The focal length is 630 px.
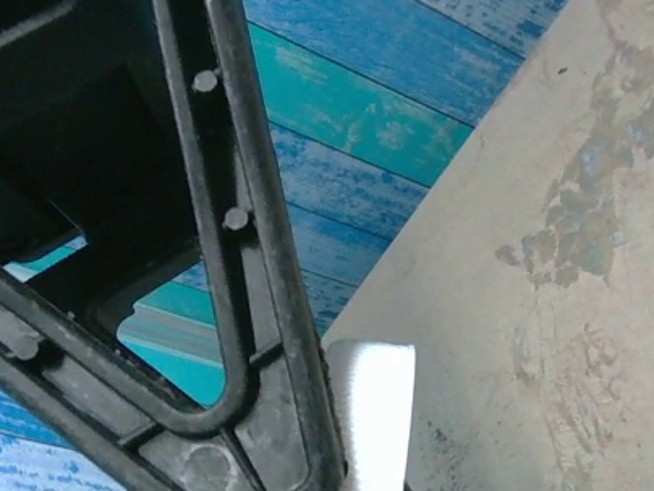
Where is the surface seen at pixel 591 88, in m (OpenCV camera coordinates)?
(0.187, -0.110, 0.451)

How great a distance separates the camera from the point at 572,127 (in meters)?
0.454

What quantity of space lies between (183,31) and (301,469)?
0.179 feet

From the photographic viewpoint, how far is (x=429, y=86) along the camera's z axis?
62.2cm

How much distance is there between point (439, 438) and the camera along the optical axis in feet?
1.523

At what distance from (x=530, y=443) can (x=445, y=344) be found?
0.132 m

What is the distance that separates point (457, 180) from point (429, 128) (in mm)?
94

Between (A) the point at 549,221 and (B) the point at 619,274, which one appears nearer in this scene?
(B) the point at 619,274

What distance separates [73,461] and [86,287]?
577 mm

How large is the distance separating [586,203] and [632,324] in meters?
0.099

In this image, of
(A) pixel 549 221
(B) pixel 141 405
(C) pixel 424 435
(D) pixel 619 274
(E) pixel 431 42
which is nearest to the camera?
(B) pixel 141 405

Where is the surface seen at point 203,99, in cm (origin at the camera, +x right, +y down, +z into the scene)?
(-1.5, -1.7, 7.7)

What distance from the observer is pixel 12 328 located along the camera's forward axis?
7.0cm

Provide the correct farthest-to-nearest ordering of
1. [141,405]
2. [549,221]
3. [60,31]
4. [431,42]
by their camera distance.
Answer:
[431,42]
[549,221]
[60,31]
[141,405]

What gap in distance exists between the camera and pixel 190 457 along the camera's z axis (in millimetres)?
69

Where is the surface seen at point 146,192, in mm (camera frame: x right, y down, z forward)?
(-40, -12, 140)

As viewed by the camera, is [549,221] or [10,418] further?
[10,418]

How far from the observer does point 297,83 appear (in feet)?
2.001

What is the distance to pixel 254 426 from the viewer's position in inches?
2.74

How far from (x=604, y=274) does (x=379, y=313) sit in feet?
0.913

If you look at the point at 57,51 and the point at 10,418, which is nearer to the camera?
the point at 57,51

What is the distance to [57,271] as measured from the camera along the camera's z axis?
0.437 ft

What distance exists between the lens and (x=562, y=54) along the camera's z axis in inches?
19.56
